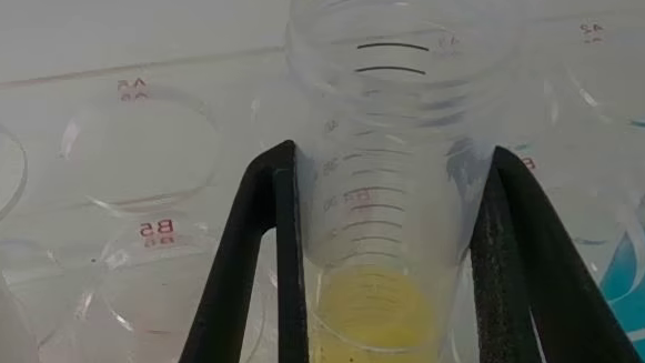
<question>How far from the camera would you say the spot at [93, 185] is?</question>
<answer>231 millimeters</answer>
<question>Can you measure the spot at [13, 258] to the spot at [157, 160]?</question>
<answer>54 millimeters</answer>
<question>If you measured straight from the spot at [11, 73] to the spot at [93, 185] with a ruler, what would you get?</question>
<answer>60 millimeters</answer>
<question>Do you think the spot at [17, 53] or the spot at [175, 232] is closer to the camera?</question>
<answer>The spot at [175, 232]</answer>
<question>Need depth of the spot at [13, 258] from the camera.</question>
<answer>213 millimeters</answer>
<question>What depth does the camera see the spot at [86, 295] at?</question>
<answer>207 millimeters</answer>
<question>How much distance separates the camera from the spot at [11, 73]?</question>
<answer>256 millimeters</answer>
